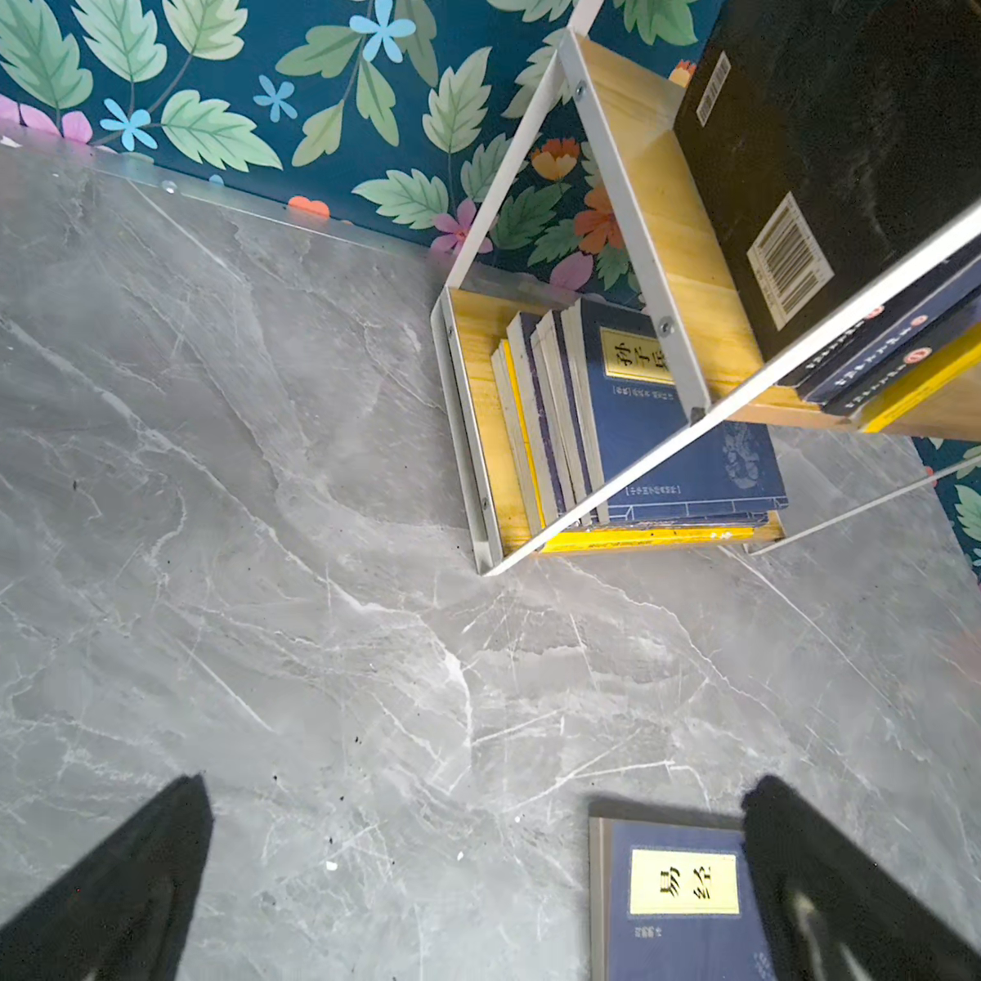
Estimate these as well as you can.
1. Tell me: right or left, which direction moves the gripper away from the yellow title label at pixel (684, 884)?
Left.
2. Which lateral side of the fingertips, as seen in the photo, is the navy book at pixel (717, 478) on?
Right.
